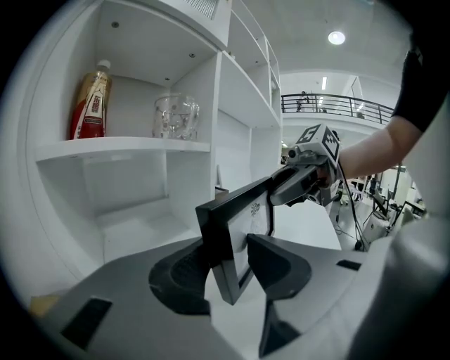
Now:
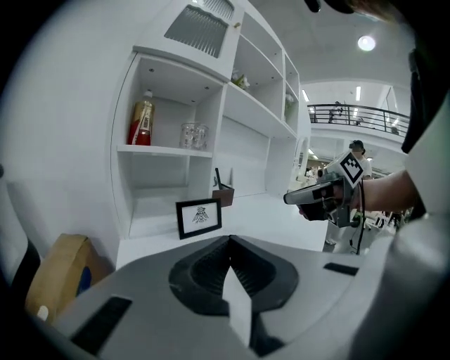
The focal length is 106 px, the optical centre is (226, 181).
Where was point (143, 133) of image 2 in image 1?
[91, 122]
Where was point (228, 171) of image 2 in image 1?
[215, 168]
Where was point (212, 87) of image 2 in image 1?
[200, 55]
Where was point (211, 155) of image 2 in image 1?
[208, 148]
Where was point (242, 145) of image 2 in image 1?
[226, 137]
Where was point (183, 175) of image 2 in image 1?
[161, 182]
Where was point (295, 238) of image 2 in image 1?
[309, 232]
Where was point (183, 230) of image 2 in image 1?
hidden
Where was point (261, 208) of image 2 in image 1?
hidden
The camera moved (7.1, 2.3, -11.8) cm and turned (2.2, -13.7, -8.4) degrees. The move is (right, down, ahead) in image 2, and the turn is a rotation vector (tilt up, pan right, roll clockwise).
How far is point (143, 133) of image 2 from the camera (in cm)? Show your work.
In image 1: (91, 122)
Lens distortion: too large to triangulate
Depth ≈ 25.9 cm
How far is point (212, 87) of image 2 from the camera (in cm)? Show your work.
In image 1: (200, 55)
Lens distortion: too large to triangulate
Depth ≈ 28.8 cm
